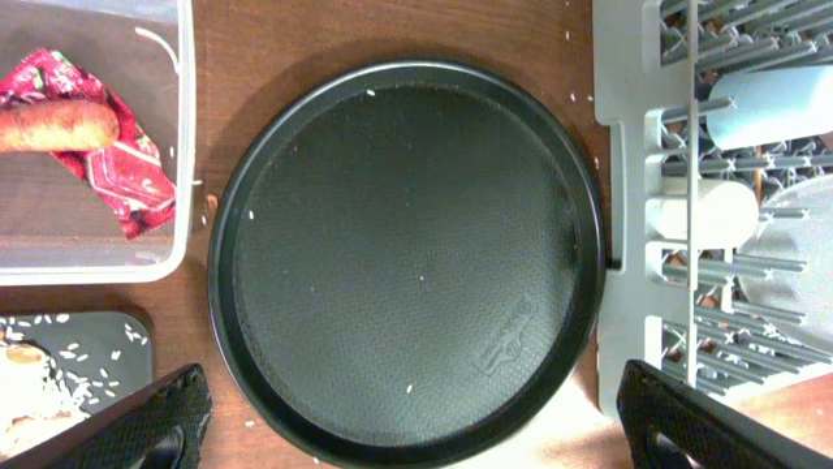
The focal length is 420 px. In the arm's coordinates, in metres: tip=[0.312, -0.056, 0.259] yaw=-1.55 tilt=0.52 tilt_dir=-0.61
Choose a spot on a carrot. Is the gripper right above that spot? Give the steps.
Carrot: pixel (47, 125)
Where the gripper would land: (311, 260)
Gap right in the image ≈ -0.165 m
Gap up in the image ≈ 0.091 m
Image right, in the arm's axes = (cos(yaw), sin(yaw)) = (cos(-1.55), sin(-1.55)) = (0.021, -1.000)
Image up, in the arm's axes = (-sin(yaw), cos(yaw)) = (1.000, 0.021)
Move = gap right · image right + gap up · image up = -0.165 · (0.021, -1.000) + 0.091 · (1.000, 0.021) = (0.088, 0.167) m
Goal = tip + move = (0.312, -0.056) + (0.088, 0.167) = (0.400, 0.111) m
Length of the move = √(0.088² + 0.167²) = 0.189 m
Lined up (within 0.02 m)? 0.189 ≥ 0.02, so no
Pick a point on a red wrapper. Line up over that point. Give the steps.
Red wrapper: pixel (120, 168)
Where the gripper would land: (311, 260)
Gap right in the image ≈ -0.133 m
Gap up in the image ≈ 0.068 m
Image right, in the arm's axes = (cos(yaw), sin(yaw)) = (cos(-1.55), sin(-1.55)) = (0.021, -1.000)
Image up, in the arm's axes = (-sin(yaw), cos(yaw)) = (1.000, 0.021)
Move = gap right · image right + gap up · image up = -0.133 · (0.021, -1.000) + 0.068 · (1.000, 0.021) = (0.065, 0.134) m
Goal = tip + move = (0.312, -0.056) + (0.065, 0.134) = (0.377, 0.078) m
Length of the move = √(0.065² + 0.134²) = 0.149 m
Lined up before moving (within 0.02 m)? 0.149 ≥ 0.02, so no
